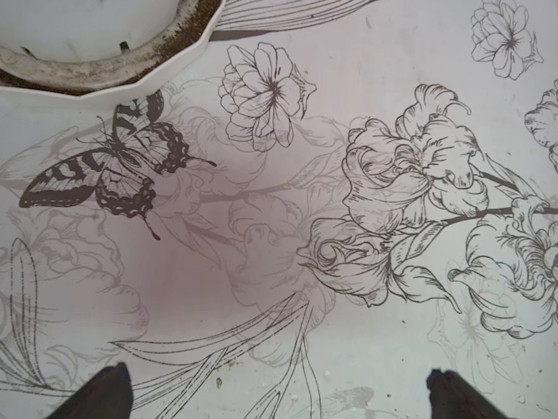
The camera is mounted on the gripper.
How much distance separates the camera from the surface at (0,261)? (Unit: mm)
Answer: 158 millimetres
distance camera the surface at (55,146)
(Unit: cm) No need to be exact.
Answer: 17 centimetres
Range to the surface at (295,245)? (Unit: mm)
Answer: 180 millimetres
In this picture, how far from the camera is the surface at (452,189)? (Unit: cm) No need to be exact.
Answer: 20 centimetres
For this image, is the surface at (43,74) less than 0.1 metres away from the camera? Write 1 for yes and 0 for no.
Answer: 0
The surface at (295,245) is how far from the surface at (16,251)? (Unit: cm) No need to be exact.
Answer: 13 centimetres
